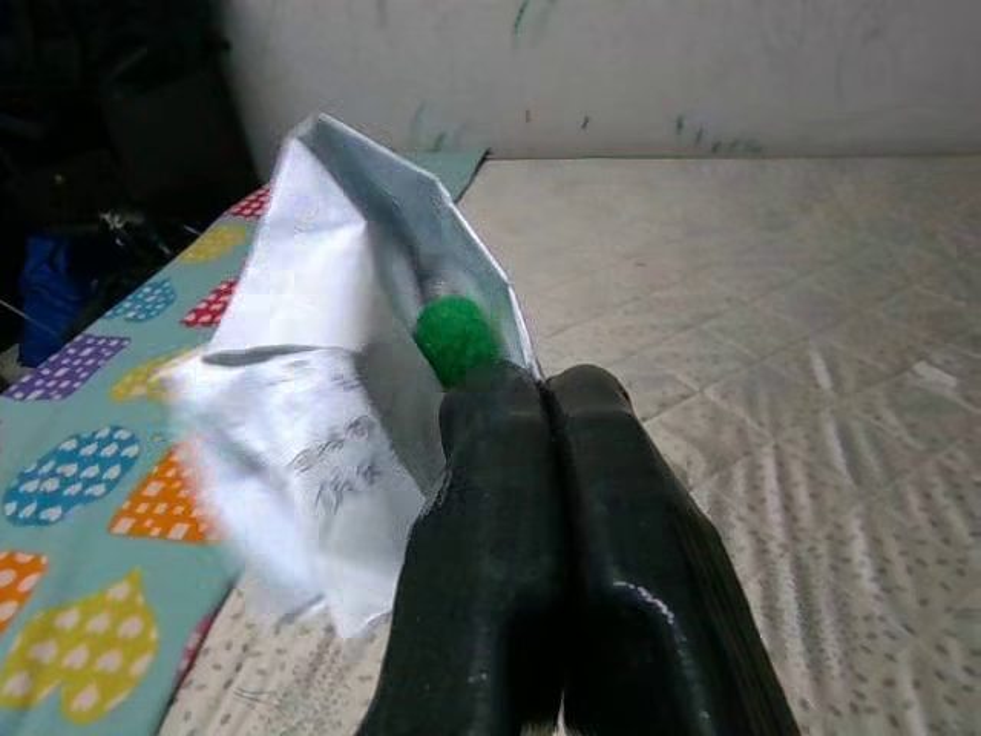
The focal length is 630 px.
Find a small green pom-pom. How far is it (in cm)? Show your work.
Location: (454, 333)
Edges: (424, 356), (485, 317)
Apparent size = √((485 - 424)² + (356 - 317)²) = 72 px
Physical size ≈ 1.4 cm
Depth = focal length · physical size / apparent size = 630 · 1.4 / 72 = 12.2 cm
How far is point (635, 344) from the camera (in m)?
0.747
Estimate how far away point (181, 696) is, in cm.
47.0
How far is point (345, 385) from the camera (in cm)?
10.0
